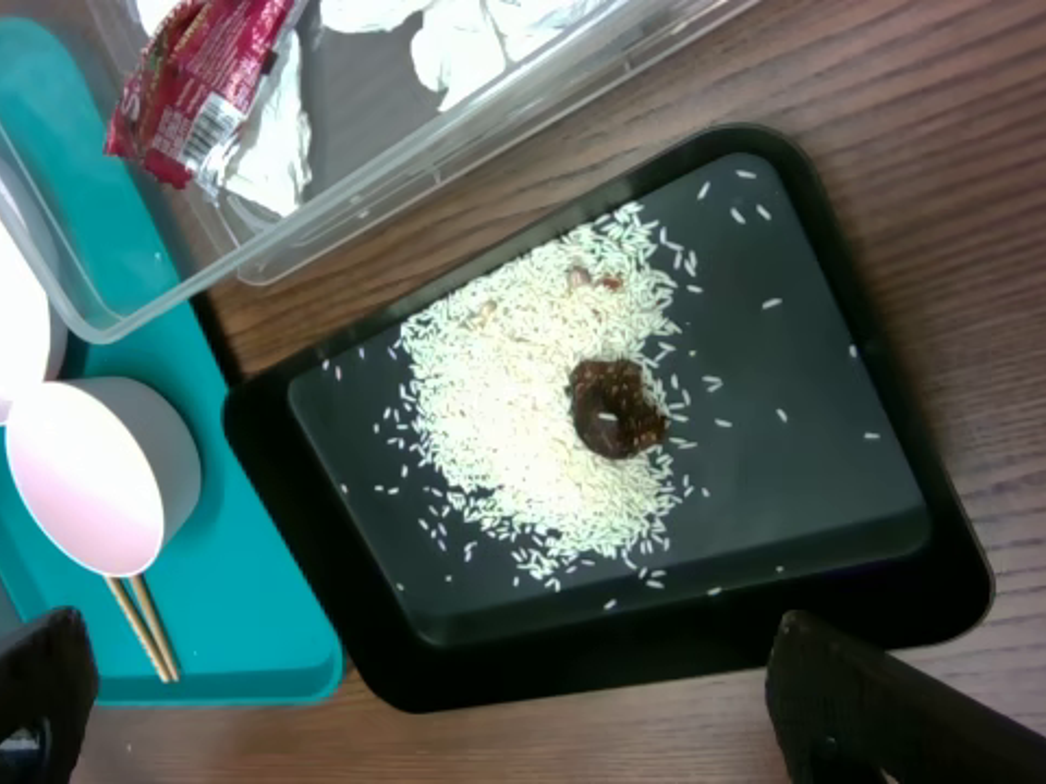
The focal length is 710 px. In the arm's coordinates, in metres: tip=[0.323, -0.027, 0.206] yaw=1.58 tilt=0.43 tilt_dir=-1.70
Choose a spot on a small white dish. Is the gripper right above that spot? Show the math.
Small white dish: pixel (101, 447)
Going straight down, the gripper lands at: (653, 300)
Gap right in the image ≈ -0.295 m
Gap up in the image ≈ -0.113 m
Image right, in the arm's axes = (cos(yaw), sin(yaw)) = (cos(1.58), sin(1.58)) = (-0.009, 1.000)
Image up, in the arm's axes = (-sin(yaw), cos(yaw)) = (-1.000, -0.009)
Move = gap right × image right + gap up × image up = -0.295 × (-0.009, 1.000) + (-0.113) × (-1.000, -0.009) = (0.116, -0.294) m
Target = tip + move = (0.323, -0.027) + (0.116, -0.294) = (0.439, -0.321) m
Distance to move = √(0.116² + (-0.294)²) = 0.316 m
Lined up (within 0.02 m)? 0.316 ≥ 0.02, so no
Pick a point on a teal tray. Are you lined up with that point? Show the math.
Teal tray: pixel (251, 632)
Going straight down, the gripper lands at: (653, 300)
Gap right in the image ≈ -0.221 m
Gap up in the image ≈ -0.240 m
Image right, in the arm's axes = (cos(yaw), sin(yaw)) = (cos(1.58), sin(1.58)) = (-0.009, 1.000)
Image up, in the arm's axes = (-sin(yaw), cos(yaw)) = (-1.000, -0.009)
Move = gap right × image right + gap up × image up = -0.221 × (-0.009, 1.000) + (-0.240) × (-1.000, -0.009) = (0.242, -0.219) m
Target = tip + move = (0.323, -0.027) + (0.242, -0.219) = (0.565, -0.246) m
Distance to move = √(0.242² + (-0.219)²) = 0.326 m
Lined up (within 0.02 m)? 0.326 ≥ 0.02, so no
